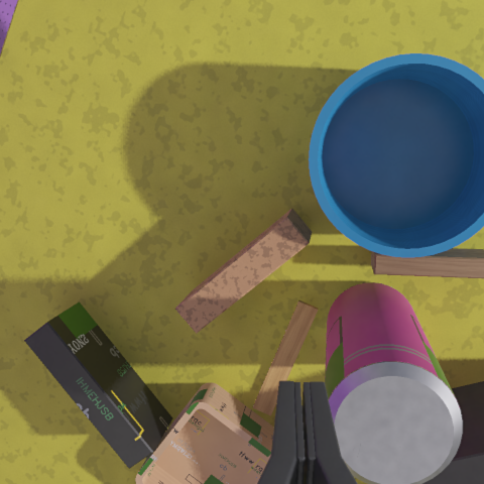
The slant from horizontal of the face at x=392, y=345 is 90°.
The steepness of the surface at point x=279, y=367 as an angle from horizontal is 0°.
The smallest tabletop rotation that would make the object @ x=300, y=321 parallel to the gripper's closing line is 69°.
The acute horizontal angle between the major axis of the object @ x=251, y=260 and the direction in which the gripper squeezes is 42°.
